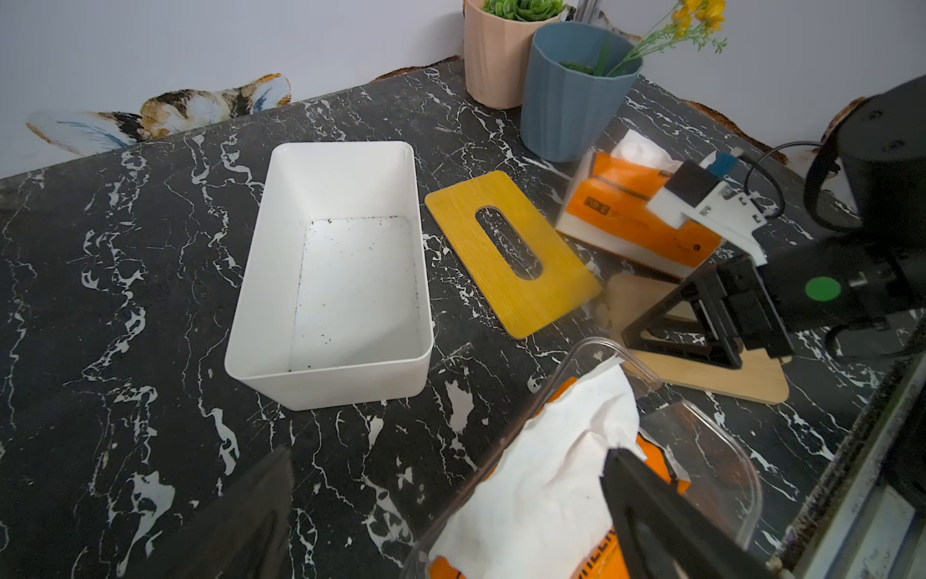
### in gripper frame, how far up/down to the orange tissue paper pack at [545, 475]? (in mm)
Shift 79 millimetres down.

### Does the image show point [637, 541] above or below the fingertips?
In the image, point [637, 541] is below the fingertips.

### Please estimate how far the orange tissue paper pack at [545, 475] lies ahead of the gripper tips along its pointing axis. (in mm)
Approx. 50 millimetres.

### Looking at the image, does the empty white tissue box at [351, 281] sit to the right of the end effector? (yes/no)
No.

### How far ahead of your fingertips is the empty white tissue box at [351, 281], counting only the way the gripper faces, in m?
The empty white tissue box at [351, 281]: 0.239 metres.

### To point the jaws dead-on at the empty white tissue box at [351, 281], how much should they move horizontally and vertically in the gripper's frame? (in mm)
Move the gripper 105 millimetres left and 63 millimetres down.

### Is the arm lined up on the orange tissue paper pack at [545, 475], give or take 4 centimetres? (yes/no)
No.

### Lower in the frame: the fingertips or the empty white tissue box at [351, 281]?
In the frame, the fingertips appear lower than the empty white tissue box at [351, 281].

